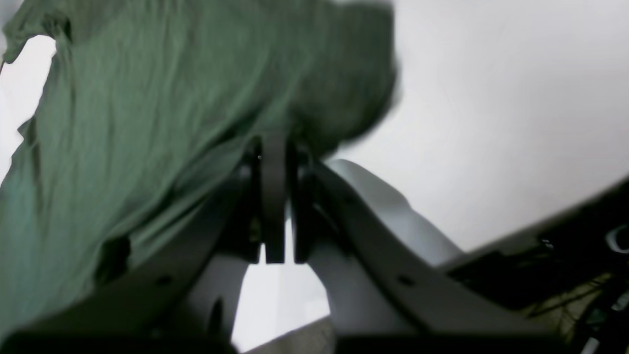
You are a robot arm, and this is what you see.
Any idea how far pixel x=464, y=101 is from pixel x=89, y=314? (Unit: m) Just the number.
0.131
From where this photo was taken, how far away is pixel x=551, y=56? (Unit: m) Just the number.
0.108
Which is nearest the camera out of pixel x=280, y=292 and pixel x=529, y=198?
pixel x=529, y=198
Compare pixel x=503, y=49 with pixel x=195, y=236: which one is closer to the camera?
pixel x=195, y=236
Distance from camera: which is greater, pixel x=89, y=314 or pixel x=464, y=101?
pixel x=464, y=101
